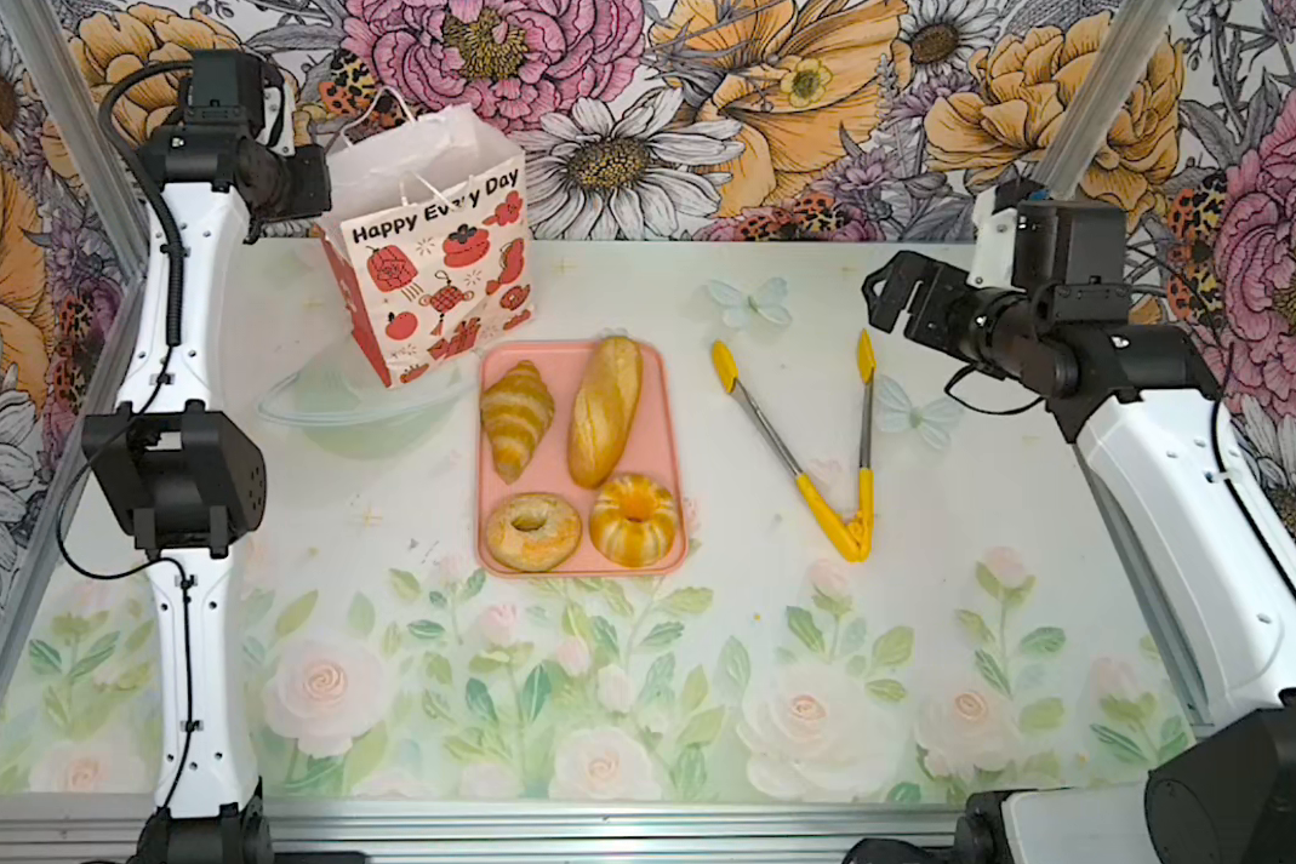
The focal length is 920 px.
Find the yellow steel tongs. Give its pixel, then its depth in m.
(856, 536), 0.945 m
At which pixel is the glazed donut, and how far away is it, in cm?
(525, 532), 93.3 cm
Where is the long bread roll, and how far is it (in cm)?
(610, 384), 104.3 cm
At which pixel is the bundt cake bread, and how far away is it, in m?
(634, 519), 0.944 m
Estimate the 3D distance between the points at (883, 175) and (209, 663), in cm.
97.2
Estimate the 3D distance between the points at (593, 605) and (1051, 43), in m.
0.811
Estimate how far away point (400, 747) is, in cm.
83.8
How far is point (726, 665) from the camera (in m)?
0.885
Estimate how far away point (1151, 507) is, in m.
0.503
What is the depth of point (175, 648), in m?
0.652
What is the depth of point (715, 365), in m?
1.106
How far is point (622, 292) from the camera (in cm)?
121.2
